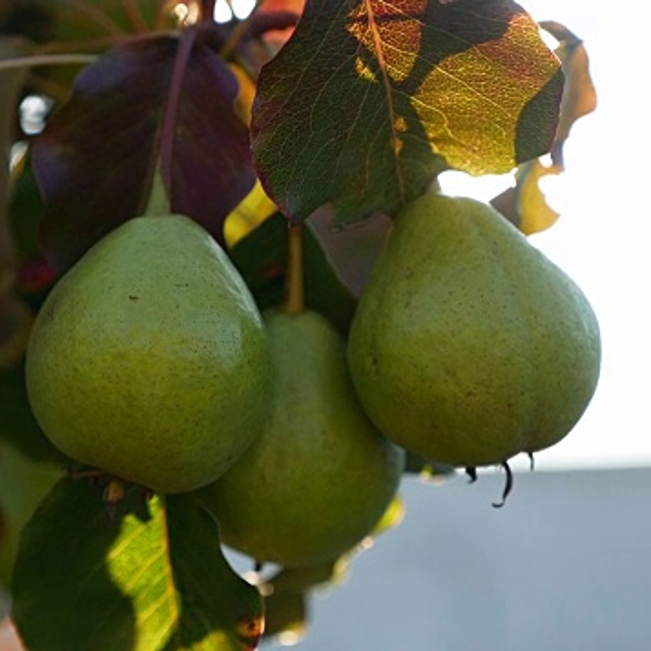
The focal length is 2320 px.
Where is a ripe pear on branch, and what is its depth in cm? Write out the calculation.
Location: (307, 451)
Opposite edges: (296, 228), (299, 564)
Size in pixels = sqrt((299 - 296)^2 + (564 - 228)^2) = 336 px
Real size ≈ 9.5 cm
Distance = focal length * real size / size in pixels = 2320 * 9.5 / 336 = 65.6 cm
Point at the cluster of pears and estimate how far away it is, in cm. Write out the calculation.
Location: (307, 387)
Opposite edges: (33, 392), (597, 354)
Size in pixels = sqrt((597 - 33)^2 + (392 - 354)^2) = 565 px
Real size ≈ 15.3 cm
Distance = focal length * real size / size in pixels = 2320 * 15.3 / 565 = 62.8 cm
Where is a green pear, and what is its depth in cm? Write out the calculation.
Location: (150, 358)
Opposite edges: (143, 219), (165, 493)
Size in pixels = sqrt((165 - 143)^2 + (493 - 219)^2) = 275 px
Real size ≈ 7.3 cm
Distance = focal length * real size / size in pixels = 2320 * 7.3 / 275 = 61.6 cm
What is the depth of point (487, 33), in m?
0.624
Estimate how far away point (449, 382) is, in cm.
62.3
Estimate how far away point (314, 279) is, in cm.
70.5
